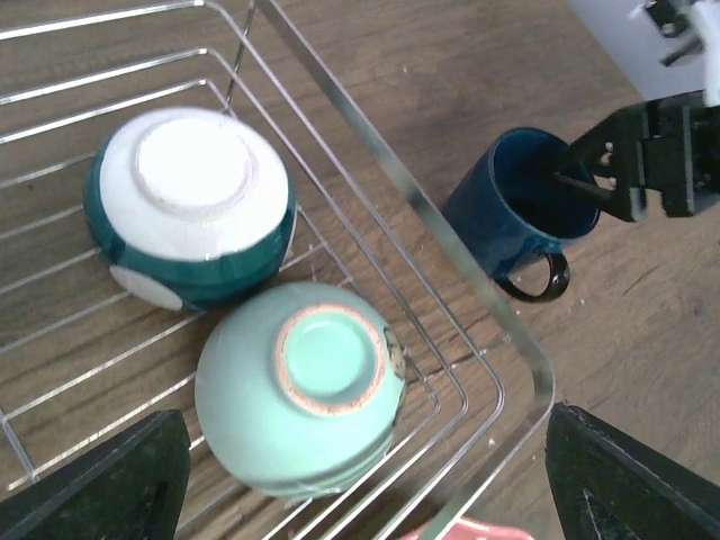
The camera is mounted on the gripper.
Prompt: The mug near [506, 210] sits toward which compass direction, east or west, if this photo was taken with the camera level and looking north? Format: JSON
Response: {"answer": "east"}

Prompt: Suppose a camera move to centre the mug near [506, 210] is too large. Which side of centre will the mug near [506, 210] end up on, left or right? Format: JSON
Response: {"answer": "left"}

